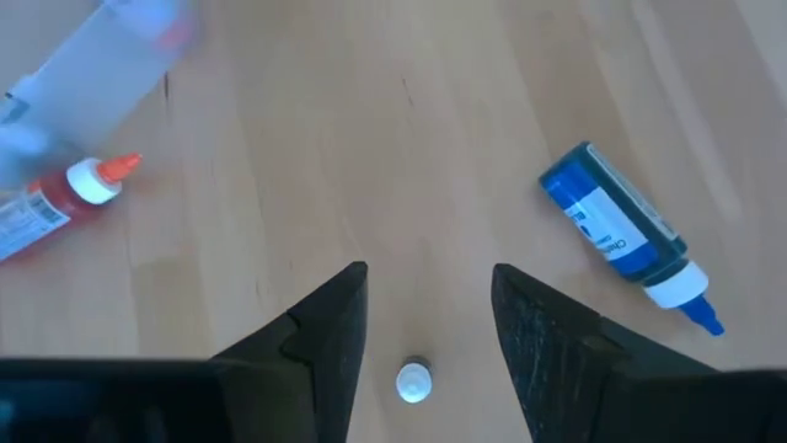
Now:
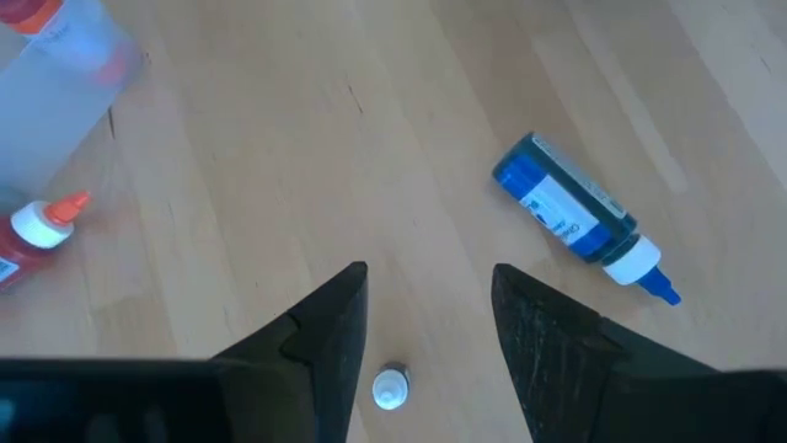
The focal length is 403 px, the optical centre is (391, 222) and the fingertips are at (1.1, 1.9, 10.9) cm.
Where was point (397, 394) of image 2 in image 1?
[422, 388]
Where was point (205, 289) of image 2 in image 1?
[240, 262]
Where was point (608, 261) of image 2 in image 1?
[650, 282]
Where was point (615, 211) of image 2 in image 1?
[666, 231]
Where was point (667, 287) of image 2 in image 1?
[710, 316]
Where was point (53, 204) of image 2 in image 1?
[105, 163]
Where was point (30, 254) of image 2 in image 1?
[80, 207]
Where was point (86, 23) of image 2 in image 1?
out of view
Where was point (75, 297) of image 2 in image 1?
[118, 252]
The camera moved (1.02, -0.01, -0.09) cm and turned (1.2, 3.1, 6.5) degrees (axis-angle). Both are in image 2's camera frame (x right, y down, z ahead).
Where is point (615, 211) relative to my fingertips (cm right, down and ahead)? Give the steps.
Same point in image 1: (666, 231)
Lens distortion: small
With the camera's turn undone = (666, 231) rotated by (-1.2, -3.1, -6.5) degrees = (635, 210)
Parallax in x = 635 − 615 = 20 px
Pixels from centre = 635 − 391 = 244 px
Depth = (focal length × move right − pixels from centre × move ahead) ÷ parallax = (403 × 1.02 − 244 × (-0.09)) ÷ 20 = (411.06 − (-21.96)) ÷ 20 = 433.02 ÷ 20 = 21.7 cm
Right of the camera = (x − centre x) × depth ÷ focal length = (615 − 391) × 21.7 ÷ 403 = 12.1 cm
Down from the camera = (y − centre y) × depth ÷ focal length = (211 − 222) × 21.7 ÷ 403 = -0.6 cm
From the fingertips = (right, down, depth) − fingertips = (12.1, -0.6, 21.7) − (1.1, 1.9, 10.9) = (11.0, -2.5, 10.8) cm
If I closed now, would that point be between the fingertips? no
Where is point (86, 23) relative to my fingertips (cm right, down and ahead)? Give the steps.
Same point in image 1: out of view, so can't triangulate
Depth ≈ 23.3 cm
Right of the camera ≈ -17.9 cm
Down from the camera ≈ -11.6 cm
From the fingertips = (right, down, depth) − fingertips = (-17.9, -11.6, 23.3) − (1.1, 1.9, 10.9) = (-19.0, -13.5, 12.4) cm
If I closed now, would that point be between the fingertips? no
